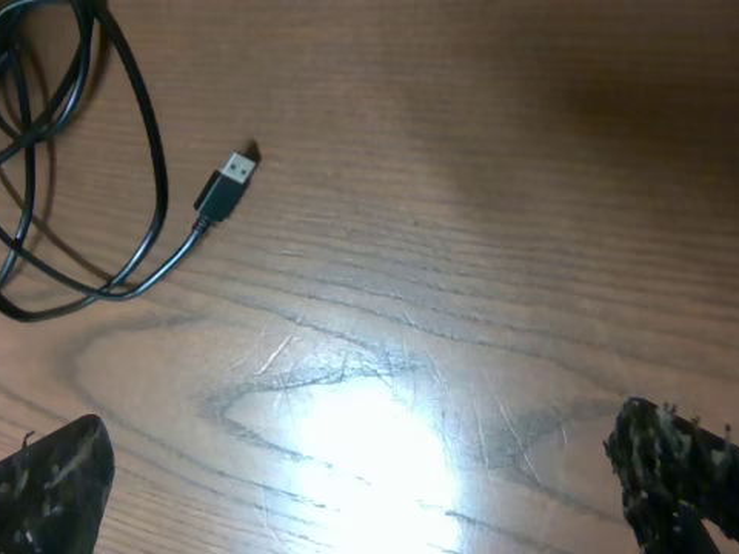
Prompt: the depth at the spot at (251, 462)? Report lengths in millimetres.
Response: approximately 247 mm

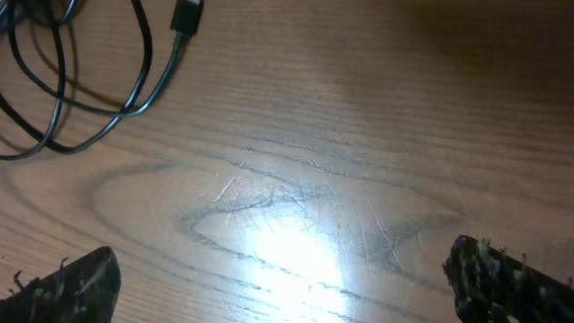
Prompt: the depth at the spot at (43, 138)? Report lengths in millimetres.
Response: approximately 264 mm

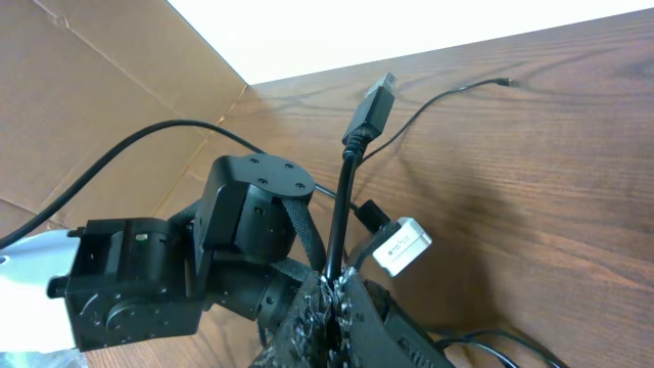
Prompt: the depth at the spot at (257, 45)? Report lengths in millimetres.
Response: approximately 863 mm

